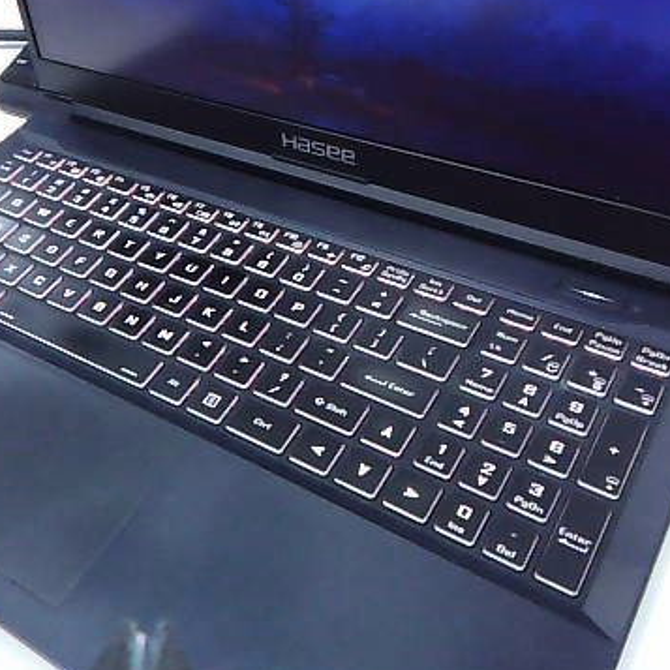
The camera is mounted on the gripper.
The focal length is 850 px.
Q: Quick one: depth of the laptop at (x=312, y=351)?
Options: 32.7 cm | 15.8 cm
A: 32.7 cm
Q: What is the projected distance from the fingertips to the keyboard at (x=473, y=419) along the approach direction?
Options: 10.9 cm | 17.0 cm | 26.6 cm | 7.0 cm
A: 17.0 cm
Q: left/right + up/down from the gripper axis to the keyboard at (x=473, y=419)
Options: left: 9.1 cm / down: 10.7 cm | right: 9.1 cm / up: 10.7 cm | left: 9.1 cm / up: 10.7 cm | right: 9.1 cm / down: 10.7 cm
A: right: 9.1 cm / down: 10.7 cm
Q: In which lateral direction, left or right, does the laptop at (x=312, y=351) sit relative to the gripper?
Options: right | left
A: right
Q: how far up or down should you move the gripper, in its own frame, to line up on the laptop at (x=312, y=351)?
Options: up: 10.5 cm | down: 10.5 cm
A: down: 10.5 cm
